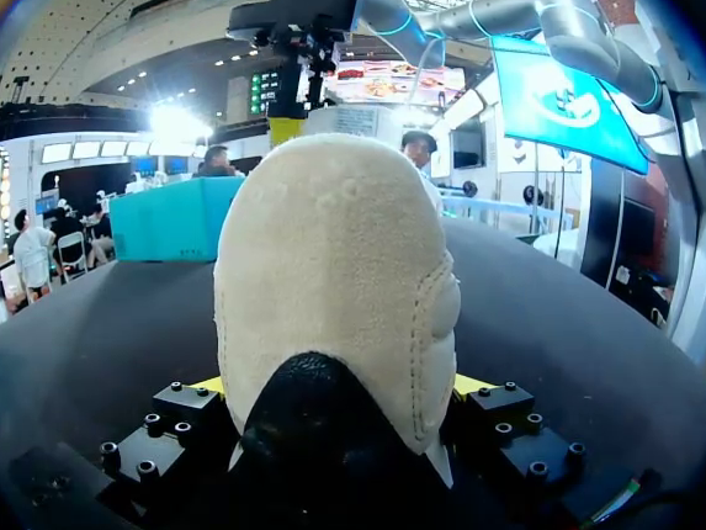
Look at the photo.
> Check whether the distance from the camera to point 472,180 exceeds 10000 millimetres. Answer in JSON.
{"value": false}
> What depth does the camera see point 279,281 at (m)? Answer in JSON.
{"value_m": 0.056}
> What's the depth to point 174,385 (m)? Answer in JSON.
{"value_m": 0.064}
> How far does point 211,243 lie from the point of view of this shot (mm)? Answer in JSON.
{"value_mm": 381}
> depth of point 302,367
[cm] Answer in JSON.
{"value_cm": 5.1}
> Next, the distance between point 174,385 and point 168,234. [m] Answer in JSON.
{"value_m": 0.418}
